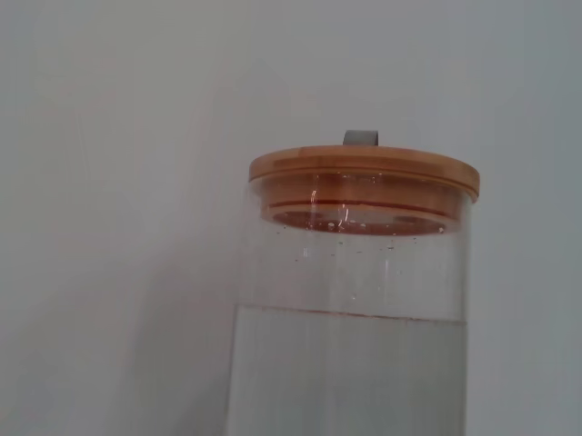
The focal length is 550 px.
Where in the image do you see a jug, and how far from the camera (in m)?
(351, 354), 0.288 m

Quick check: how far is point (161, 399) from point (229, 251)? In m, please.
A straight line from point (161, 399) to point (229, 251) would be 0.119 m long.

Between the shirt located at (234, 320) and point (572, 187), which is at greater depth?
No shirt in view, so I can't say.

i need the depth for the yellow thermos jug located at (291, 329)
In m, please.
I don't see the yellow thermos jug anywhere in the frame.

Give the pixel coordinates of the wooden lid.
(366, 169)

